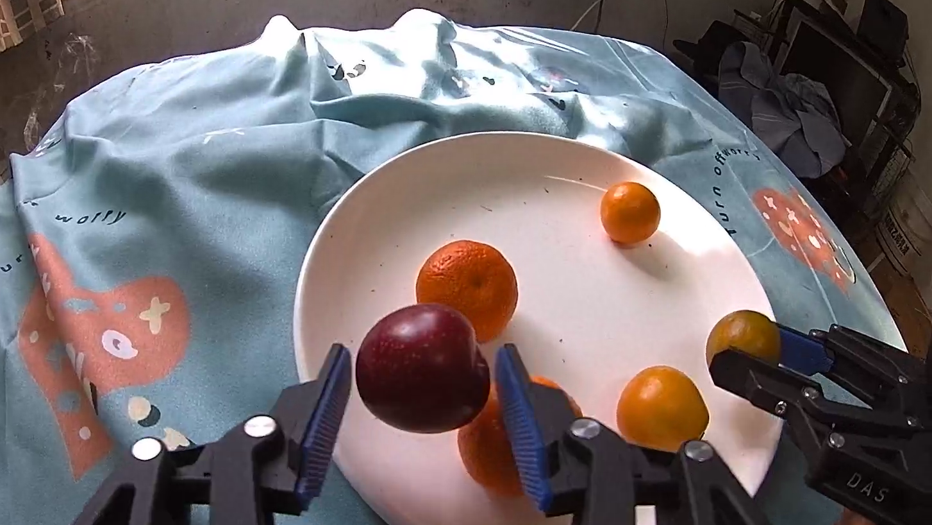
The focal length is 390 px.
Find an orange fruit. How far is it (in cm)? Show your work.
Position in the image: (469, 277)
Edges: (428, 257), (513, 312)
Span in pixels = √((513 - 428)² + (312 - 257)²) = 101 px
Actual span ≈ 4.3 cm
Depth = focal length × actual span / span in pixels = 390 × 4.3 / 101 = 16.6 cm
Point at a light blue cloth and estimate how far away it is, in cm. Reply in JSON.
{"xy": [195, 173], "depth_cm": 19.3}
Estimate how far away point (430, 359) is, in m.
0.095
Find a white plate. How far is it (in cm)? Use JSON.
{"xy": [604, 312], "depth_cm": 19.0}
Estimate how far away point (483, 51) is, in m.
0.394
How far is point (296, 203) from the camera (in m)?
0.212
